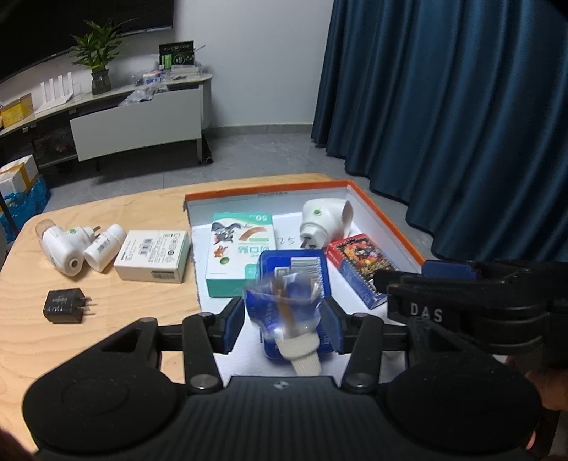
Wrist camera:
Q1. Which has the larger depth value, the blue tin located at (312,255) or the TV cabinet located at (134,121)? Use a full sentence.
A1. Of the pair the blue tin located at (312,255) and the TV cabinet located at (134,121), the one farther out is the TV cabinet.

Q2. camera to the black charger located at (65,305) distance pls
[m] Use a full sentence.
A2. The estimated depth of the black charger located at (65,305) from the camera is 0.194 meters.

Q3. The card pack located at (359,270) and the blue curtain located at (444,106): which one is nearer to the camera? Use a full sentence.
A3. Measured from the camera, the closer of the card pack located at (359,270) and the blue curtain located at (444,106) is the card pack.

